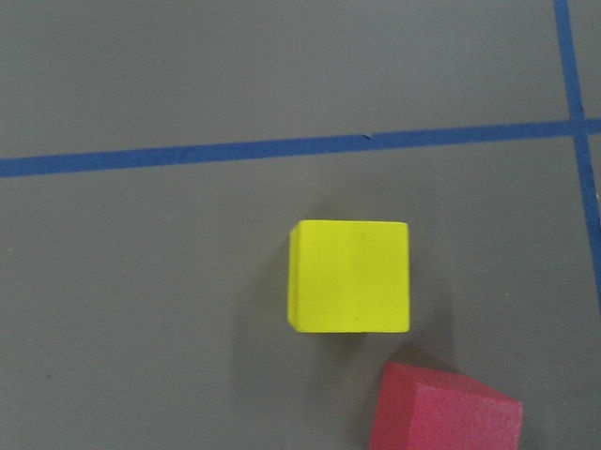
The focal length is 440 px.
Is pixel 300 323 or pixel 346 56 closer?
pixel 300 323

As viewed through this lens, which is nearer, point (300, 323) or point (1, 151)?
point (300, 323)

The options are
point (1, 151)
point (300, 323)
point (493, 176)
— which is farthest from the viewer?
point (493, 176)

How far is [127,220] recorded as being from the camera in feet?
0.767

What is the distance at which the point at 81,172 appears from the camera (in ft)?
0.765

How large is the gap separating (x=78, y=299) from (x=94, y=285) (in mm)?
11

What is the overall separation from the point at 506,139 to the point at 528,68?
48 mm

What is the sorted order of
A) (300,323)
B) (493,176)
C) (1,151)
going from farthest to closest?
(493,176), (1,151), (300,323)

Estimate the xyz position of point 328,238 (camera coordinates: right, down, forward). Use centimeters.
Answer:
(1.2, 0.5, 19.3)

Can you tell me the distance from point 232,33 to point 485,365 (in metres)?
0.238

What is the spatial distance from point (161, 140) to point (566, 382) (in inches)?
10.61

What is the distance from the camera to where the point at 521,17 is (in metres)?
0.270

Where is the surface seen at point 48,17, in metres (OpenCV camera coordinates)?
(-0.138, -0.115, 0.238)

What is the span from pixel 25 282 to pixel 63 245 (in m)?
0.027

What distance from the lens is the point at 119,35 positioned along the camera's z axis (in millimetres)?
241

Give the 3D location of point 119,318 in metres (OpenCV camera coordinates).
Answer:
(-0.095, 0.048, 0.229)

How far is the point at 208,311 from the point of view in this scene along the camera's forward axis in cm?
23.4

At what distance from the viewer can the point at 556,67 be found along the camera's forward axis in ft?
0.886

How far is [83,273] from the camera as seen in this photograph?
0.751 ft

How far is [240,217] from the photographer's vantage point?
0.241 meters

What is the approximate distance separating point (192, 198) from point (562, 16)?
0.256 metres

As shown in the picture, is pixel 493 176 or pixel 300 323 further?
pixel 493 176

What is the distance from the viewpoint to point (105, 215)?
0.233 meters
